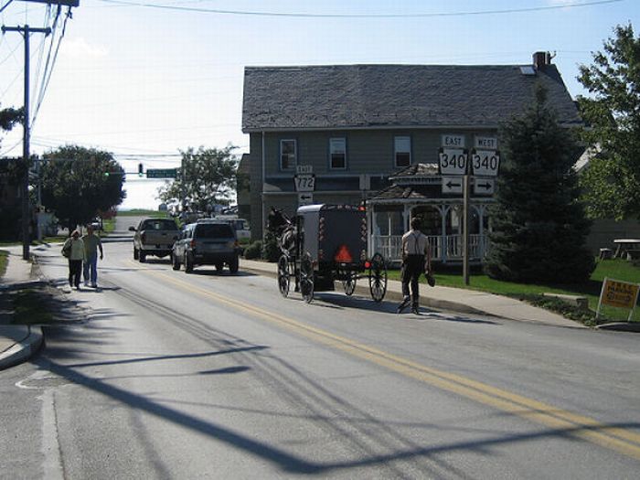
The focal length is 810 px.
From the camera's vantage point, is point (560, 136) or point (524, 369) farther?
point (560, 136)

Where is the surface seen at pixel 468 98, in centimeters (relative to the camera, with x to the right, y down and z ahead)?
(743, -708, 4031)

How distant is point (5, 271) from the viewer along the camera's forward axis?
1195 inches

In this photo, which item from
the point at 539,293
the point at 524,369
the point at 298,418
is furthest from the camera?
the point at 539,293

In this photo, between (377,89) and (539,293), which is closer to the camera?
(539,293)

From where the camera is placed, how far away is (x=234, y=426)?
23.4 ft

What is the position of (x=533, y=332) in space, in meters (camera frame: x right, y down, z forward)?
(3.63, 1.57, 13.72)

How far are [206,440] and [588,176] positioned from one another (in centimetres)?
1809

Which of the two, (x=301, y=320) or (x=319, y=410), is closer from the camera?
(x=319, y=410)

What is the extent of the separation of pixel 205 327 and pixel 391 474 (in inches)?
345

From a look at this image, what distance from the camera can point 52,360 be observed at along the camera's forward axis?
11.0 metres

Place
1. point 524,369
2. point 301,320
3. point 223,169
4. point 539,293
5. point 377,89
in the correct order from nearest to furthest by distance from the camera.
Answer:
1. point 524,369
2. point 301,320
3. point 539,293
4. point 377,89
5. point 223,169

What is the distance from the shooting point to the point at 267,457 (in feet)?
20.2

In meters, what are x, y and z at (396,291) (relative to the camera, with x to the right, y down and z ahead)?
(1.93, 1.29, 20.38)

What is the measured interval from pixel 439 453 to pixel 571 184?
62.9 feet

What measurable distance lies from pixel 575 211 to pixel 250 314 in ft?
38.9

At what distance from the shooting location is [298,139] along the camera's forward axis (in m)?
39.2

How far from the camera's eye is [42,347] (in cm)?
1214

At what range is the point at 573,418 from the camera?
7.21 m

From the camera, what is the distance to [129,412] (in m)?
7.77

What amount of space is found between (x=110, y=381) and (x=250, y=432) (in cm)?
308

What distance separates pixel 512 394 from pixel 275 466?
3.27m

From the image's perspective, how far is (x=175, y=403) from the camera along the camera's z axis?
319 inches
